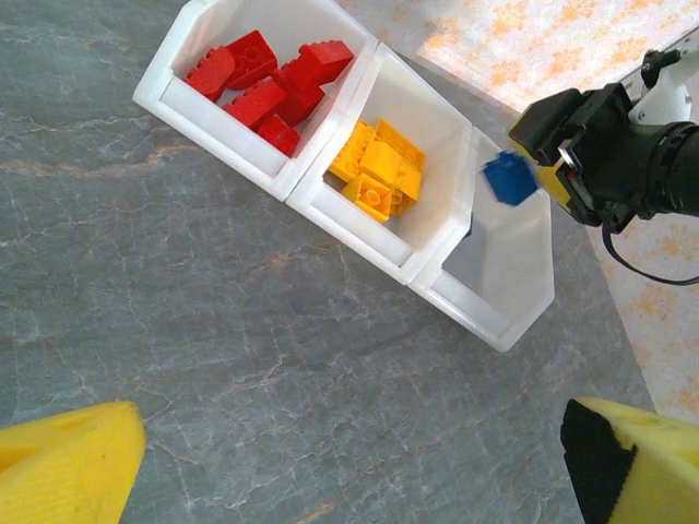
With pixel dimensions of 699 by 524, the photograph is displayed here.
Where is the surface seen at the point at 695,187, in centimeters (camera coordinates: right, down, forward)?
(21.1, -4.6, 25.5)

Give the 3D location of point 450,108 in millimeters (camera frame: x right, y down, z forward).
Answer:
(102, -148, 410)

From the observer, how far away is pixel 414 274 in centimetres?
34.9

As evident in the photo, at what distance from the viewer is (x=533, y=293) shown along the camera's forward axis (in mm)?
388

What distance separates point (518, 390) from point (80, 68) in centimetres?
45.9

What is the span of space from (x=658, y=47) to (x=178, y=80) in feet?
2.42

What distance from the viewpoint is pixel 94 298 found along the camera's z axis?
0.24 metres

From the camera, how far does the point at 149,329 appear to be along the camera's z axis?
25.1 centimetres

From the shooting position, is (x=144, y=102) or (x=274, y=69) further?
(x=274, y=69)

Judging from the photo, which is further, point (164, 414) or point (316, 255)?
point (316, 255)

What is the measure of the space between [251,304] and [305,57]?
0.658ft

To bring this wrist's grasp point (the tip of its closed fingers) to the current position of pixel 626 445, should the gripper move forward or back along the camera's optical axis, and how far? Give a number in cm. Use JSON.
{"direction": "back", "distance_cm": 2.3}

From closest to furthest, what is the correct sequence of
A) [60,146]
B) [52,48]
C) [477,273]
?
[60,146] → [52,48] → [477,273]

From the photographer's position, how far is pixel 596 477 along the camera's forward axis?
80 mm

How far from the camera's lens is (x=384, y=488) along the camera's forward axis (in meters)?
0.30

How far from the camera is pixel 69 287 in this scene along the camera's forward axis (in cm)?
23.7

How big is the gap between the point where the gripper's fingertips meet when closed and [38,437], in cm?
5.8

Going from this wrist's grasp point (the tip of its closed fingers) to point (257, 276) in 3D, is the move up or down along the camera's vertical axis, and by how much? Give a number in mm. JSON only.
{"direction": "up", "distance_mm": 25}

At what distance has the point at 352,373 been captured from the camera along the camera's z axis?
1.051ft

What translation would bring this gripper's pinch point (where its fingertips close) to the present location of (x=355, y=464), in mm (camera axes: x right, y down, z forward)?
(7, 103, 198)

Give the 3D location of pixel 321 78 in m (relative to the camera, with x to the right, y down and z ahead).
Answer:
(-0.019, -0.156, 0.362)

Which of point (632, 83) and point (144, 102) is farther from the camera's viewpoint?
point (632, 83)

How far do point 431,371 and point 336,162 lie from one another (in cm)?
19.5

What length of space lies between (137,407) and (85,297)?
68 millimetres

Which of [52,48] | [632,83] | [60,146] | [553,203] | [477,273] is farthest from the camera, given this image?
[553,203]

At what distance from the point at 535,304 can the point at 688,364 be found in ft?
1.24

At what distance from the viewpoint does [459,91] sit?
0.63 meters
